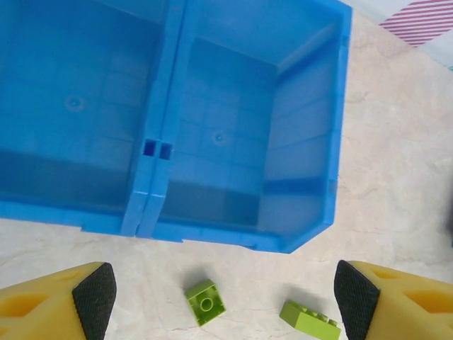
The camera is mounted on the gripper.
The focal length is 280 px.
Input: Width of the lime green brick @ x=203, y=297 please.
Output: ~0.031 metres
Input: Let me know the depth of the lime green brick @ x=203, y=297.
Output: ~0.276 metres
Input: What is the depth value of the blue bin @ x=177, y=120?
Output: ~0.192 metres
